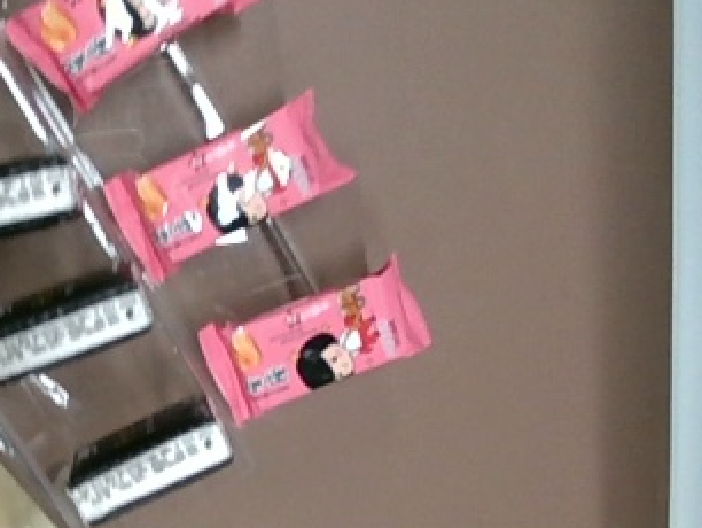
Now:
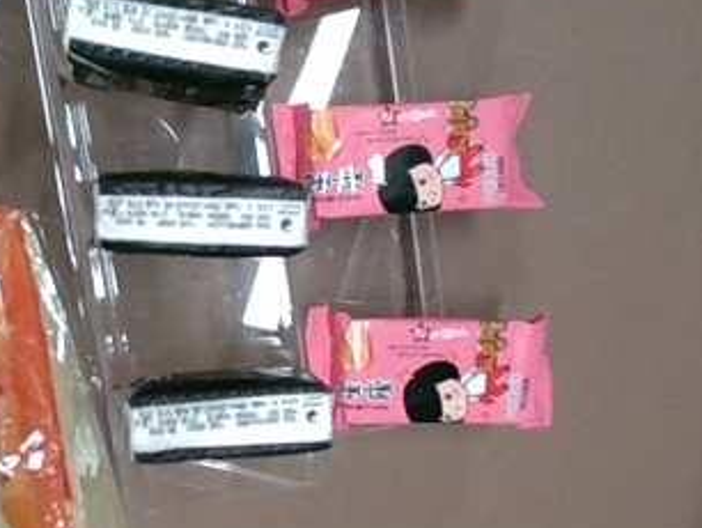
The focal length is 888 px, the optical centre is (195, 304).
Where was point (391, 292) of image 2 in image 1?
[270, 275]
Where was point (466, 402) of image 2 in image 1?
[350, 358]
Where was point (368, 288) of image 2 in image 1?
[249, 279]
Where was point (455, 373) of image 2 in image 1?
[332, 339]
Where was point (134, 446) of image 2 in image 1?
[84, 517]
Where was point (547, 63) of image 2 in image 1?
[327, 37]
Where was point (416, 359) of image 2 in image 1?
[296, 340]
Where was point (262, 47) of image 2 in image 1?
[56, 188]
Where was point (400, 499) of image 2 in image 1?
[342, 435]
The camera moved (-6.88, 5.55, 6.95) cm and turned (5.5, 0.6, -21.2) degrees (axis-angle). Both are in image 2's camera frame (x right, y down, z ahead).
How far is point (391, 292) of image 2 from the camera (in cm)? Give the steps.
Match in image 1: (270, 275)
Lens distortion: small
Corrected for the turn = (270, 275) rotated by (-5.5, -0.6, 21.2) degrees = (251, 386)
Disparity in x = 251 − 391 = -140 px
Pixels from centre = 251 − 195 = 56 px
Depth = (focal length × move right − pixels from centre × move ahead) ÷ disparity = (888 × (-6.88) − 56 × 6.95) ÷ (-140) = (-6109.44 − 389.2) ÷ (-140) = -6498.64 ÷ (-140) = 46.4 cm
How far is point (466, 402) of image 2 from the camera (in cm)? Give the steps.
Match in image 1: (350, 358)
Lens distortion: small
Corrected for the turn = (350, 358) rotated by (-5.5, -0.6, 21.2) degrees = (297, 494)
Disparity in x = 297 − 466 = -169 px
Pixels from centre = 297 − 195 = 102 px
Depth = (focal length × move right − pixels from centre × move ahead) ÷ disparity = (888 × (-6.88) − 102 × 6.95) ÷ (-169) = (-6109.44 − 708.9) ÷ (-169) = -6818.34 ÷ (-169) = 40.3 cm
